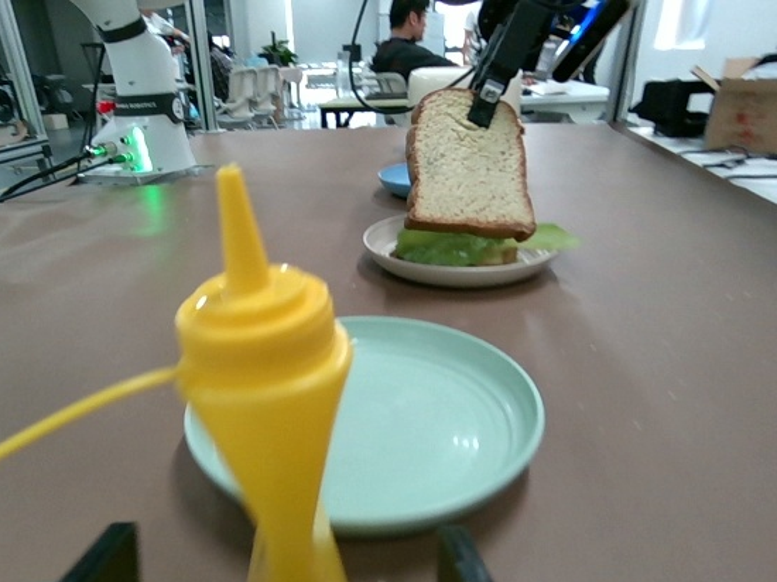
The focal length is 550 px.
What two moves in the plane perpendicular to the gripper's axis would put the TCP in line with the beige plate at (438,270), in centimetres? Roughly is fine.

11 cm right, 8 cm up

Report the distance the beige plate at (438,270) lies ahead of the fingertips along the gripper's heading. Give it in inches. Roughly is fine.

about 13 in

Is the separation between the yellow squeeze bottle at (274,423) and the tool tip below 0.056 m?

no

